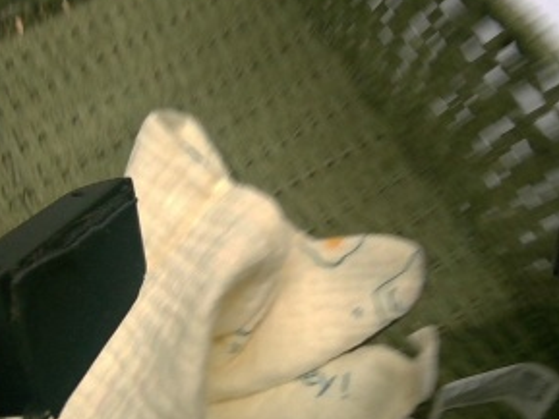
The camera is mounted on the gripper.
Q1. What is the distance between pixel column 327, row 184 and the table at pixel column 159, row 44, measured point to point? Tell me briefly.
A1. I don't see any table in this image.

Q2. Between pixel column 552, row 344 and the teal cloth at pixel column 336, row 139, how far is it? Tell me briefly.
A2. There isn't a teal cloth in this view.

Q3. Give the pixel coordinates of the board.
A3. I can't find the board in this picture.

